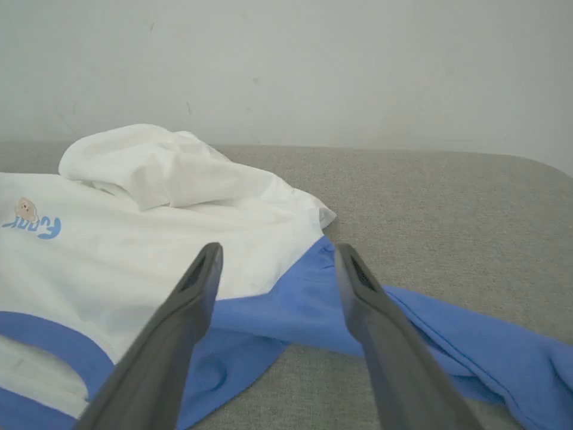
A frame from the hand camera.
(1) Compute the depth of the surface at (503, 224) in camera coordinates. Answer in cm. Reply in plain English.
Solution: Its depth is about 28.3 cm.
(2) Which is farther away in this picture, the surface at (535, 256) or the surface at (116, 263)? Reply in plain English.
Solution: The surface at (535, 256) sits farther back.
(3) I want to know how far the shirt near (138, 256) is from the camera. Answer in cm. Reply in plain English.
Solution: It's 21.3 cm away.
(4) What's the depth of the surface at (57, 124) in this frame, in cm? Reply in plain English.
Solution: Roughly 57.3 cm.
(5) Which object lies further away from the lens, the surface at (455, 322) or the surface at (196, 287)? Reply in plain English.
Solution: The surface at (455, 322) is further away.
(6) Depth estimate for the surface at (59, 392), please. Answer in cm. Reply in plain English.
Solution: 16.0 cm.
